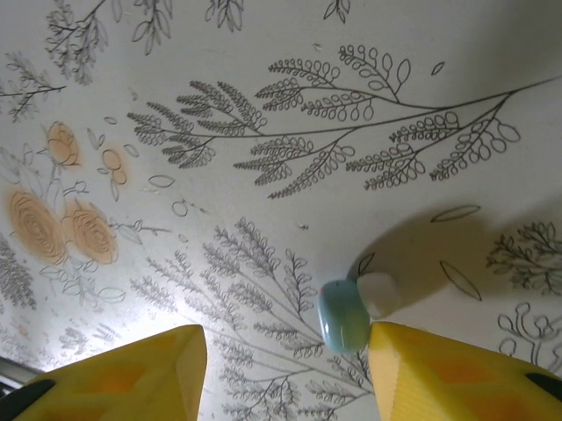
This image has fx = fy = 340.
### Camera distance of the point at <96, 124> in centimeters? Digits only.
12.0

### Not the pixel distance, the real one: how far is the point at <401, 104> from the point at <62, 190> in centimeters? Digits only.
13.8

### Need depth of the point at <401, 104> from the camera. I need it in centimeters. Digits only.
7.7

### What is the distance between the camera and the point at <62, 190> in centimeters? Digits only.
14.3

